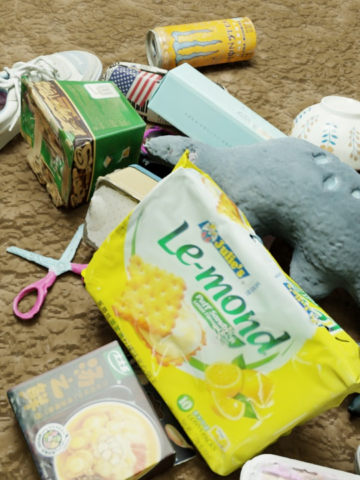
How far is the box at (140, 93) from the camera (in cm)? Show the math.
Endpoints: (102, 75), (165, 75)
Actual size ≈ 7.9 cm
Size in pixels = 165 − 102 = 63 px
Focal length ≈ 610 px
Distance from the camera = focal length × actual size ÷ size in pixels = 610 × 7.9 ÷ 63 = 76.5 cm
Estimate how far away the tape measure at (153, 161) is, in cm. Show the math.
Endpoints: (165, 127), (156, 175)
Actual size ≈ 5.8 cm
Size in pixels = √((165 − 156)² + (175 − 127)²) = 49 px
Distance from the camera = focal length × actual size ÷ size in pixels = 610 × 5.8 ÷ 49 = 72.2 cm
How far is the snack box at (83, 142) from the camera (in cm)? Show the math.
Endpoints: (75, 81), (75, 207)
Actual size ≈ 13.9 cm
Size in pixels = 207 − 81 = 126 px
Distance from the camera = focal length × actual size ÷ size in pixels = 610 × 13.9 ÷ 126 = 67.3 cm
